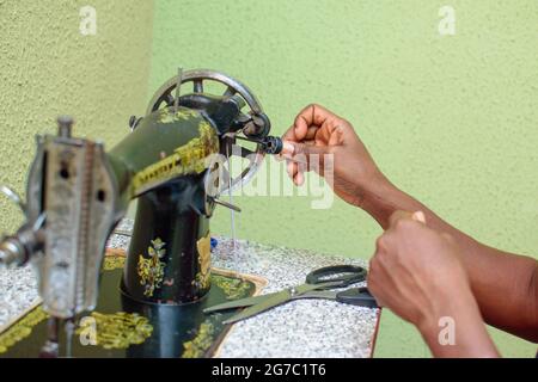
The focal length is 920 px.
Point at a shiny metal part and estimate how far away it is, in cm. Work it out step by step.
Pixel: (69, 220)
Opposite edges: (69, 315), (72, 139)
Apparent span = sqrt((72 - 69)**2 + (315 - 139)**2) = 176 px
Real span ~ 13.2 cm
Distance = focal length * real span / apparent span = 920 * 13.2 / 176 = 69.0 cm
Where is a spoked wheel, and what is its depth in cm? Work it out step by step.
Pixel: (230, 137)
Opposite edges: (185, 71), (255, 172)
Apparent span = sqrt((255 - 185)**2 + (172 - 71)**2) = 123 px
Real span ~ 12.2 cm
Distance = focal length * real span / apparent span = 920 * 12.2 / 123 = 91.3 cm
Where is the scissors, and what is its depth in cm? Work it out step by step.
Pixel: (306, 291)
Opposite edges: (203, 312), (365, 278)
Apparent span = sqrt((365 - 203)**2 + (312 - 278)**2) = 166 px
Real span ~ 16.4 cm
Distance = focal length * real span / apparent span = 920 * 16.4 / 166 = 90.9 cm
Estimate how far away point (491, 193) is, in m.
1.194
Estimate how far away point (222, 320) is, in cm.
84.5
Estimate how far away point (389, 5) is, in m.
1.163
